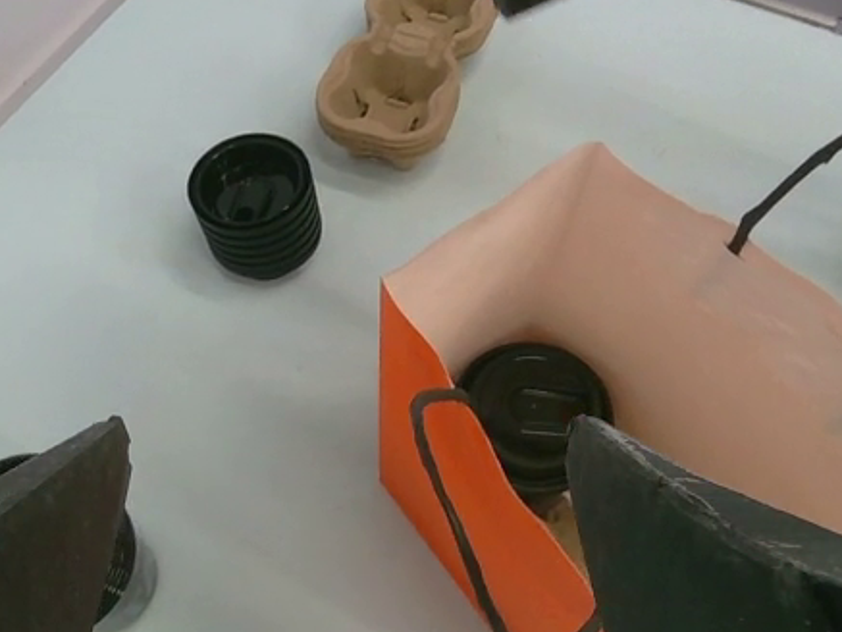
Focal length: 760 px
Which side is the black round lid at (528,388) on compared to the lidless black cup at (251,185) in the image, right or left?

right

Up or down in the image: which way must the lidless black cup move to reach the black round lid?

down

